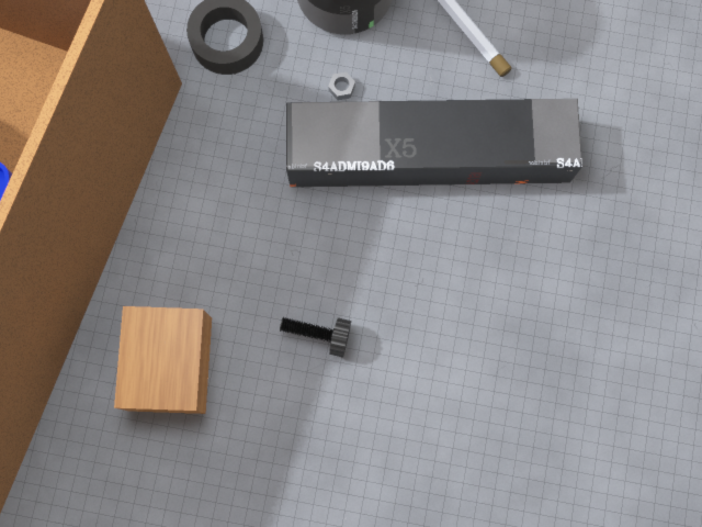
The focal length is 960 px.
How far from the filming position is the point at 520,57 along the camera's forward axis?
66.2 cm

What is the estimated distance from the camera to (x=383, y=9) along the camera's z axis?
0.650 m

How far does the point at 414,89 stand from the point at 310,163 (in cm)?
10.2

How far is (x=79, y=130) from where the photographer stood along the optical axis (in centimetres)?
51.4

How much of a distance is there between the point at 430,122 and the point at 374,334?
0.142 m

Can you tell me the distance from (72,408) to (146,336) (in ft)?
0.253

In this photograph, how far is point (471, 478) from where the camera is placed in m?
0.604

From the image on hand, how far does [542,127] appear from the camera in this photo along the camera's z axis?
0.612 metres

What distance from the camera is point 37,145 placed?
1.547ft

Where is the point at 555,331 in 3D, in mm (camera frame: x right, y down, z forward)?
(134, 44, 623)

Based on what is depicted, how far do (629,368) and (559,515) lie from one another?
0.343 ft

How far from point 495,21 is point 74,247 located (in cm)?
32.5

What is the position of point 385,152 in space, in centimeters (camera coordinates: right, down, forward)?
(2.2, -7.1, 60.9)

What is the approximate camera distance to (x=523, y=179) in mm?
633

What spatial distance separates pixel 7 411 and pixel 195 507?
0.131 meters

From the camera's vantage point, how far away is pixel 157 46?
58.6 centimetres

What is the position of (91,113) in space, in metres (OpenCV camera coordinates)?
(-0.141, -0.082, 0.522)

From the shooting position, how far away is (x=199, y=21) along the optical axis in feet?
2.124
